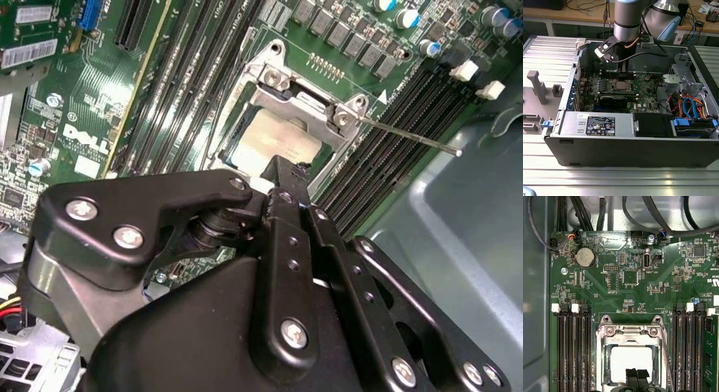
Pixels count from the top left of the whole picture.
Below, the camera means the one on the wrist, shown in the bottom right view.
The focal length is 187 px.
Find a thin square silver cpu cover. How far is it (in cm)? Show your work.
Location: (628, 338)
Endpoints: (596, 354), (668, 354)
Size in pixels = 668 - 596 = 72 px
Actual size ≈ 7.7 cm
Distance = focal length · actual size / size in pixels = 187 · 7.7 / 72 = 20.0 cm
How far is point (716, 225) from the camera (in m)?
0.189
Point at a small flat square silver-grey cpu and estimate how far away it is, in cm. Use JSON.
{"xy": [630, 360], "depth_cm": 19.3}
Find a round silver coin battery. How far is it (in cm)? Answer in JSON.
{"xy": [585, 257], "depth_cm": 19.7}
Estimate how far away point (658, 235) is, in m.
0.201
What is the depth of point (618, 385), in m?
0.193
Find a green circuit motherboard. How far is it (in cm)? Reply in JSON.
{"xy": [662, 288], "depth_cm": 20.0}
